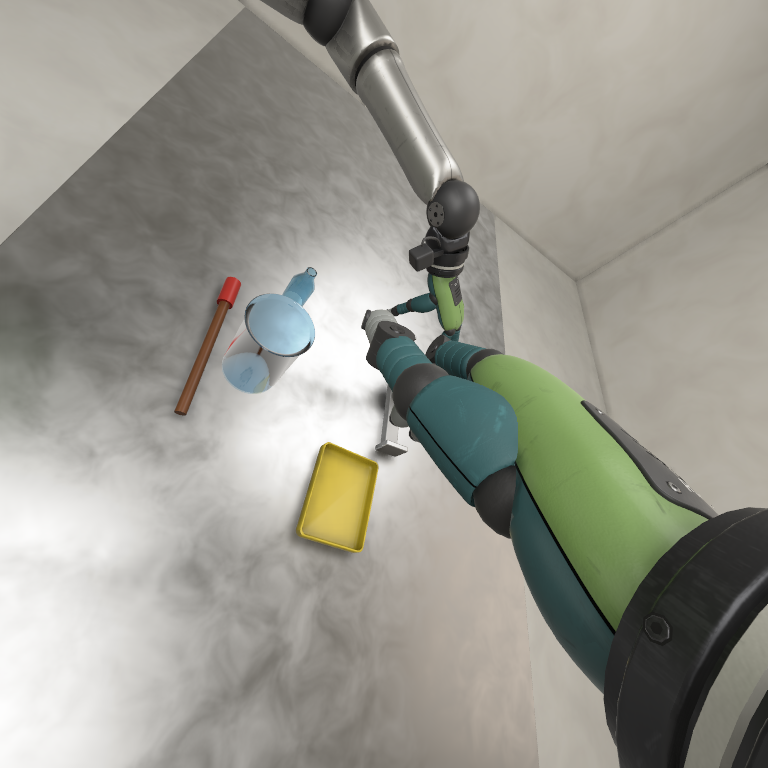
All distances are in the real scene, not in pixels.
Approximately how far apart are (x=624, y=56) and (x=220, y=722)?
3914 mm

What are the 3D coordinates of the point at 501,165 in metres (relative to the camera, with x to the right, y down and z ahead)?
(1.053, -1.958, 3.242)

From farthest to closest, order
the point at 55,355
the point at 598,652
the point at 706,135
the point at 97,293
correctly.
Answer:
the point at 706,135 → the point at 97,293 → the point at 55,355 → the point at 598,652

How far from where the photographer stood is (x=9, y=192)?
4.134 feet

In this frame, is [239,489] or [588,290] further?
[588,290]

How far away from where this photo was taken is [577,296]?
4.090 m

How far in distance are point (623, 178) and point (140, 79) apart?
3.644 metres

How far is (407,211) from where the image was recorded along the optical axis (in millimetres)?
1070

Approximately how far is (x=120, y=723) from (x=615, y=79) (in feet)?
13.030

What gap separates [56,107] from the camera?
58.09 inches

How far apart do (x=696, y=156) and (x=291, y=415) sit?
163.40 inches

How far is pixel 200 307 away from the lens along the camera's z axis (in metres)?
0.589

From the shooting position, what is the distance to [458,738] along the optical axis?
557 millimetres

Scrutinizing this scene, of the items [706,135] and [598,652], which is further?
[706,135]

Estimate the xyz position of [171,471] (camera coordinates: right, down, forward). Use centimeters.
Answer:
(-28.1, 11.6, 47.8)

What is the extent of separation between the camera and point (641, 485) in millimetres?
75

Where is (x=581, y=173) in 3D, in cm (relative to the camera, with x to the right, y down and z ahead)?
(176.1, -187.6, 322.6)

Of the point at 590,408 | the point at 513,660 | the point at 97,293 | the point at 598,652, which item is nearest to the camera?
the point at 598,652

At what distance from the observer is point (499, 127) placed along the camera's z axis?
117.92 inches

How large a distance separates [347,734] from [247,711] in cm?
14.4

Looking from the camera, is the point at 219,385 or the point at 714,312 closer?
the point at 219,385

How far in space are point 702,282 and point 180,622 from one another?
13.522 ft

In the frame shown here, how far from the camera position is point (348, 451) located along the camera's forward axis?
2.025 feet
